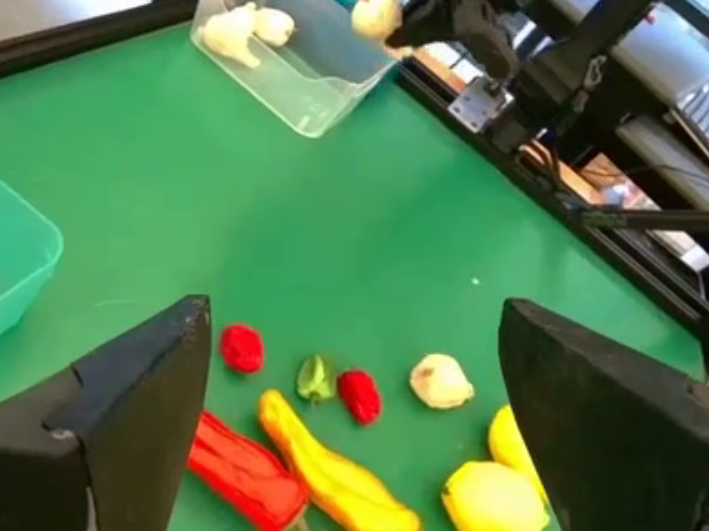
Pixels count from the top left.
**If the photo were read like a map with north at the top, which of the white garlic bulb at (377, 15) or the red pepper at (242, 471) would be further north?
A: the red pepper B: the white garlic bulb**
B

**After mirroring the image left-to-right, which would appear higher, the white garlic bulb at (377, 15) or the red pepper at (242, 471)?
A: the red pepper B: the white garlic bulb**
B

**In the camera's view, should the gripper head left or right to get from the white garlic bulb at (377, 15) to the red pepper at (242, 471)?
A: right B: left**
B

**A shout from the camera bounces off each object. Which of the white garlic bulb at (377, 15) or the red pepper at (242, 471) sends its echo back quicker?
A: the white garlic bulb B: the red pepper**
B

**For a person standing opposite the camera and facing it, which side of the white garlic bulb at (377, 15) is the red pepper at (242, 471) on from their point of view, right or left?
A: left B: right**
B

